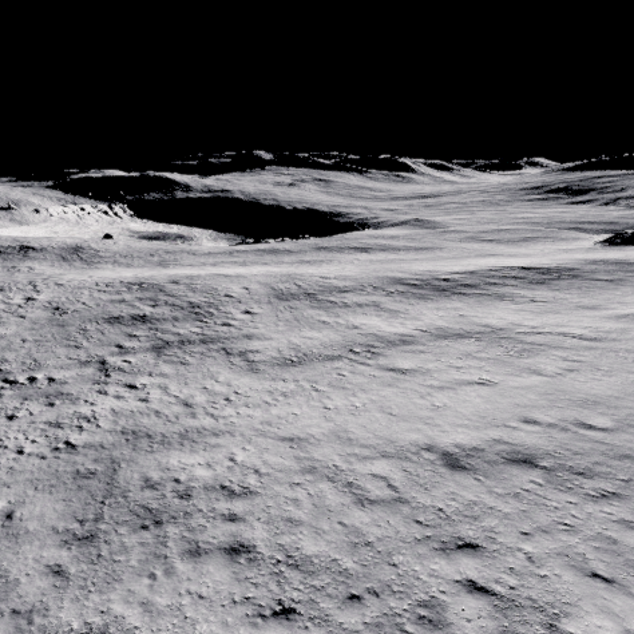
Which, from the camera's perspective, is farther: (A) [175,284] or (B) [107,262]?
(B) [107,262]

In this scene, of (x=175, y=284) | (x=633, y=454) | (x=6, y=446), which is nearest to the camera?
(x=633, y=454)

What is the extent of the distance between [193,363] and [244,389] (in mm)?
5245

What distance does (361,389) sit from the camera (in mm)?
18656

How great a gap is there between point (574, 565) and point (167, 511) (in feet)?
31.7

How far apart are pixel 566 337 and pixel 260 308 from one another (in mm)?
21214

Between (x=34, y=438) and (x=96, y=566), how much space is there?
9081 millimetres

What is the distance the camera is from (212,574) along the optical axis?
922cm

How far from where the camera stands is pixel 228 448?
14581 millimetres

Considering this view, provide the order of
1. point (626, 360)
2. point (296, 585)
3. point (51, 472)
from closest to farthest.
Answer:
point (296, 585)
point (51, 472)
point (626, 360)

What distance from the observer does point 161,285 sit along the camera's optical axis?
1647 inches

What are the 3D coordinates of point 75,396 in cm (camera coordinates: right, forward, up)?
(-1140, 2012, -378)

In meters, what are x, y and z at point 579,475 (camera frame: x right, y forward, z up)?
(6.93, 11.28, -4.19)

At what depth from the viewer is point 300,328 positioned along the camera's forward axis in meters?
29.1

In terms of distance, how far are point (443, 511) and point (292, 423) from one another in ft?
22.7

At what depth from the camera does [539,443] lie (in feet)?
42.7

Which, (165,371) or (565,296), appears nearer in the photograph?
(165,371)

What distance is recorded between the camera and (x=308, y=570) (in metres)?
9.05

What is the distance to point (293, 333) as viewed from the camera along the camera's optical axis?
91.8 ft

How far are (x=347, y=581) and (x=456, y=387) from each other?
35.8 ft

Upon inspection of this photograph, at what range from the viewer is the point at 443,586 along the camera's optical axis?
834cm

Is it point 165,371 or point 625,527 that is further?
point 165,371

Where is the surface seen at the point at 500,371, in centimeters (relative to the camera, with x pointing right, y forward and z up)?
(830, 1934, -247)
